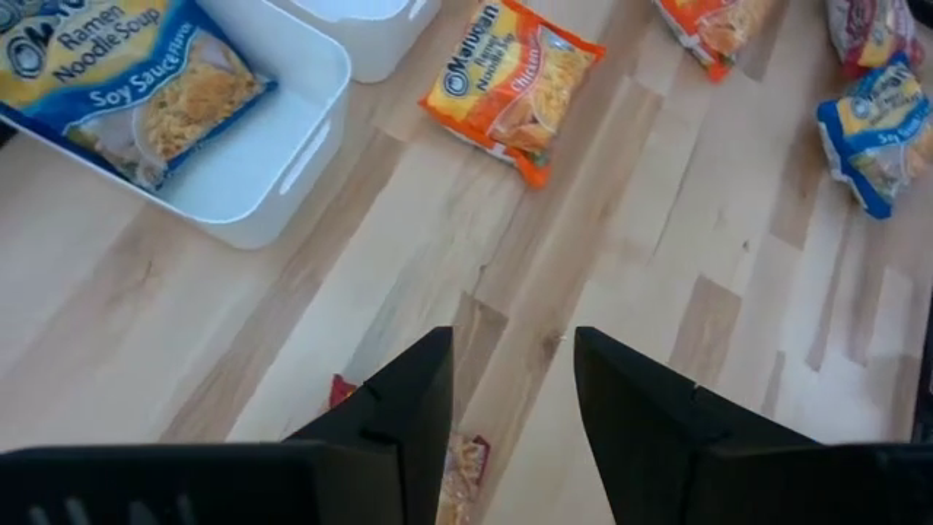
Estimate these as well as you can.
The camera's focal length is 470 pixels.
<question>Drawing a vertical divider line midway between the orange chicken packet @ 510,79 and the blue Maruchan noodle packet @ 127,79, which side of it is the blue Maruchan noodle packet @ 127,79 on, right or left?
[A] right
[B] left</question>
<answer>B</answer>
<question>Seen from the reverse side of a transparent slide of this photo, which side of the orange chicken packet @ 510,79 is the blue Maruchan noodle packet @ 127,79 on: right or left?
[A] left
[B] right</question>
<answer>B</answer>
